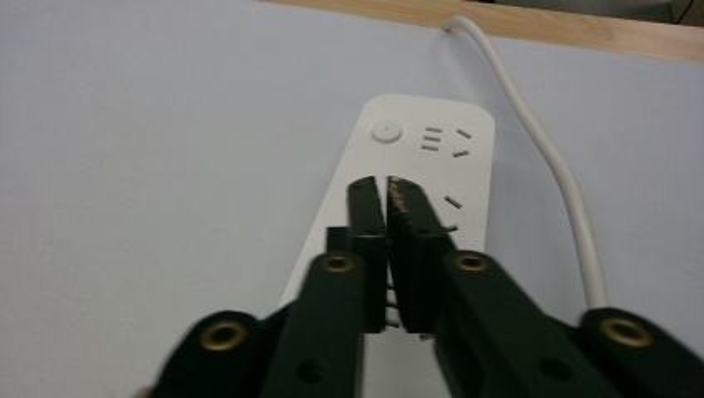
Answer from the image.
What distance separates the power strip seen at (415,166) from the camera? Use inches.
Its depth is about 6.4 inches.
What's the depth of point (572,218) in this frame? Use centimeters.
Looks like 14.3 centimeters.
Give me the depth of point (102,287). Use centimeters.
Depth: 16.8 centimeters.
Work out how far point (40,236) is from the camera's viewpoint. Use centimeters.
18.9 centimeters or so.
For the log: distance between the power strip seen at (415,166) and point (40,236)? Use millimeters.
198 millimeters or so.
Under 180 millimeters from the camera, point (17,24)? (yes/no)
no
